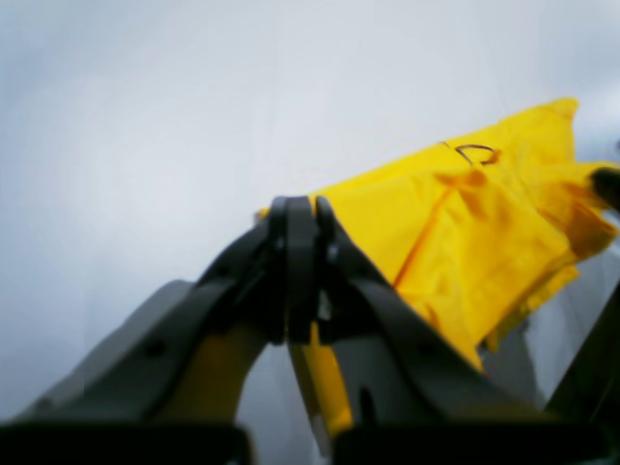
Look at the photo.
### What distance separates pixel (88,59) from pixel (283,82)?
A: 208 millimeters
B: 102 millimeters
C: 24 millimeters
D: 50 millimeters
B

### Which of pixel (307,35) and pixel (46,186) is at the greater distance from the camera?
A: pixel (307,35)
B: pixel (46,186)
A

### What's the camera depth reading for pixel (519,241)?
A: 263 millimeters
B: 506 millimeters
A

